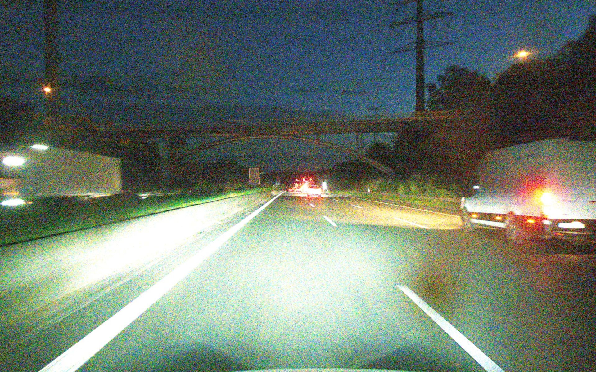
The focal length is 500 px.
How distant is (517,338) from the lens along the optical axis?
16.7 feet

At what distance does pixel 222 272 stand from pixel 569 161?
8.14 m

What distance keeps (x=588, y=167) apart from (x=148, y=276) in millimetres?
9557

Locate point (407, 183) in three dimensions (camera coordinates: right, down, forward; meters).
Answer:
(13.07, 0.11, 62.73)

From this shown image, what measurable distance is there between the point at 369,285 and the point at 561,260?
5388 millimetres

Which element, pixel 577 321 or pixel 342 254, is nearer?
pixel 577 321

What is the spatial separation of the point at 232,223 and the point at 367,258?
954cm

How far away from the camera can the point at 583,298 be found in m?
7.03

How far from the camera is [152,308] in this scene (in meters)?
6.24

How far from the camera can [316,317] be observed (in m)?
5.86

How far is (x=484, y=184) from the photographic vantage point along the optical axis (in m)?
16.3

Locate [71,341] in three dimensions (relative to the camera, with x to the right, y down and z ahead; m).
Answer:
(-2.26, 1.47, 4.89)

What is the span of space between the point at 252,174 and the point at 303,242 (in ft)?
171

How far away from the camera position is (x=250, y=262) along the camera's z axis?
392 inches

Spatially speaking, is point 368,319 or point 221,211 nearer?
point 368,319

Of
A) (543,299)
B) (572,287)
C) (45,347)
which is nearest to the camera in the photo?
(45,347)

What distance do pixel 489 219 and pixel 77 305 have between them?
12.8 metres

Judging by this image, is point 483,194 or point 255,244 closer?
point 255,244

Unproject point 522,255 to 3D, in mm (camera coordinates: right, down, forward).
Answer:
(5054, 1584, 11526)

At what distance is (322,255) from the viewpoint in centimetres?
1119

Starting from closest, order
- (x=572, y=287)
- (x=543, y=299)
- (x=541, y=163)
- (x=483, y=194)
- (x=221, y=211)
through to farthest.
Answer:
(x=543, y=299) → (x=572, y=287) → (x=541, y=163) → (x=483, y=194) → (x=221, y=211)

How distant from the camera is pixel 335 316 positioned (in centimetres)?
587

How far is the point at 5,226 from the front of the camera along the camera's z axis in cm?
566
